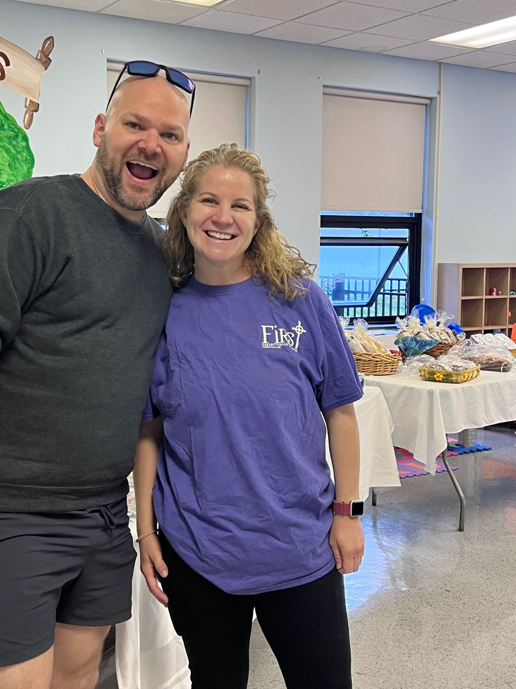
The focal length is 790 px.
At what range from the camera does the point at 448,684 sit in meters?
2.54

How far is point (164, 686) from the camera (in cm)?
204

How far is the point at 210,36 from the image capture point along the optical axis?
5538 millimetres

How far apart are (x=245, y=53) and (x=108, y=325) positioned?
4.68m

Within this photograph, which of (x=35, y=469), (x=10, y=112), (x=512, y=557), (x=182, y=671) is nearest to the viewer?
(x=35, y=469)

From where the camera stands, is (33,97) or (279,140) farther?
(279,140)

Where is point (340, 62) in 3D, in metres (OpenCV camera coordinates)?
(0.64, -2.18, 6.13)

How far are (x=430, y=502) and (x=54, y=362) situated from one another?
336cm

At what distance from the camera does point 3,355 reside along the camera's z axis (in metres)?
1.44

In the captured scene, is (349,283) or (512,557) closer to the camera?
(512,557)

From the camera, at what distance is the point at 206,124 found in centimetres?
569

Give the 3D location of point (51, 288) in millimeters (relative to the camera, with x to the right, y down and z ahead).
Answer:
(-382, -103, 1453)

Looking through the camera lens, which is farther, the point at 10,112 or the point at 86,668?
the point at 10,112

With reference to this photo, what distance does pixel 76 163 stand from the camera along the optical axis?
514 centimetres

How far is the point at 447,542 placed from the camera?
3814mm

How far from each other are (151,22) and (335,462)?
446 centimetres

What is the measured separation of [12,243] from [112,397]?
1.11 feet

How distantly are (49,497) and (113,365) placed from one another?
0.89 feet

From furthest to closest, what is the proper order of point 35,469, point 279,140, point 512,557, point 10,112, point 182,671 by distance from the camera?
1. point 279,140
2. point 10,112
3. point 512,557
4. point 182,671
5. point 35,469

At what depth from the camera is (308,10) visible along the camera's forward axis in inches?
199

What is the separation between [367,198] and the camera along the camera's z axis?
652 centimetres

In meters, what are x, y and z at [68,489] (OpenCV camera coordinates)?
(-0.35, 0.27, 1.48)

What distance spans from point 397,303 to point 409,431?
3.26 metres
